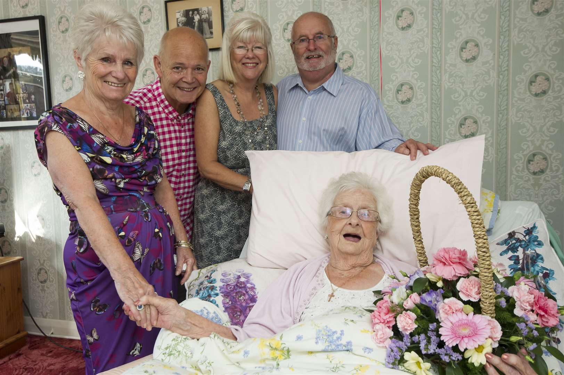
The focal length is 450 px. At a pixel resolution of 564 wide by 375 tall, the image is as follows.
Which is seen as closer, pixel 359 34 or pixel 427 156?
pixel 427 156

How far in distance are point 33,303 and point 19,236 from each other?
1.60ft

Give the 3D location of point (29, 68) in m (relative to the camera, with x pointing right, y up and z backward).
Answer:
(-1.67, 0.78, -2.97)

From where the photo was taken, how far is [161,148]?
198cm

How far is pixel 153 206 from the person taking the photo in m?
1.63

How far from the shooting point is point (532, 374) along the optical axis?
1079mm

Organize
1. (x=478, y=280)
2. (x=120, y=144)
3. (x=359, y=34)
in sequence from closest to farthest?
(x=478, y=280) < (x=120, y=144) < (x=359, y=34)

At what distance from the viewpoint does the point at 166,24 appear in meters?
2.68

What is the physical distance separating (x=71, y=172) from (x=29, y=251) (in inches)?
85.6

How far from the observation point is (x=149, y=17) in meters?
2.73

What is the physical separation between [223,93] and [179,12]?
3.04 ft

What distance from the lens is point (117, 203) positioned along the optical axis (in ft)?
4.93

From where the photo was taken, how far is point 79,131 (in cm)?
141

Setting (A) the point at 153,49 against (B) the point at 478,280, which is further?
(A) the point at 153,49

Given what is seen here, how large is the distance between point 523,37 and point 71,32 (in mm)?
1972

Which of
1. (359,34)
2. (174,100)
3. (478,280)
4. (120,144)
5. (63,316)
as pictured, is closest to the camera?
(478,280)

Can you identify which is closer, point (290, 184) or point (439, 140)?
point (290, 184)

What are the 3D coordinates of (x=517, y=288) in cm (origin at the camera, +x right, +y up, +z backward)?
(59, -25, -112)

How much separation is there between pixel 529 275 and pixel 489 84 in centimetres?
124

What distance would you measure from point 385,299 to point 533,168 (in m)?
1.42

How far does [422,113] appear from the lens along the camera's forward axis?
91.4 inches

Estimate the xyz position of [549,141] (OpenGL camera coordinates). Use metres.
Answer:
(1.29, 0.22, -2.16)

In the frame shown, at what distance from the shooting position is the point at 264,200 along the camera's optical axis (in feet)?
5.89
